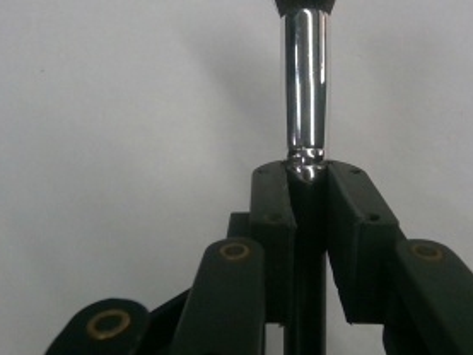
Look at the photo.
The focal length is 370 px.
Sanity check: how long is the silver ferrule really? Round it. Answer in a sentence. That's around 4 cm.
What distance is the silver ferrule from the camera at? Round it. Tell me briefly. Depth: 9 cm.
